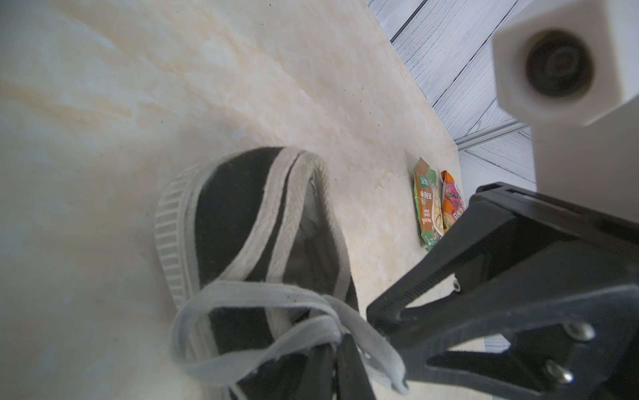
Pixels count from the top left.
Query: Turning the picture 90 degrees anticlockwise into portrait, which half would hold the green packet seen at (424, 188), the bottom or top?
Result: top
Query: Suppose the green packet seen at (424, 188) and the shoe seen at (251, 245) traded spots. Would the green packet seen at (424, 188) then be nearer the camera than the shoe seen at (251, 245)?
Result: yes
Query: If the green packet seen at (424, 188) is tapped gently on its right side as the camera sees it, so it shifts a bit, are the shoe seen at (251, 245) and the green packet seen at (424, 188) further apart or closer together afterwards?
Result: closer together
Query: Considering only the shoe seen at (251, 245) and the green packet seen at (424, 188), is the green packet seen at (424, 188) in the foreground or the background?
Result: the background
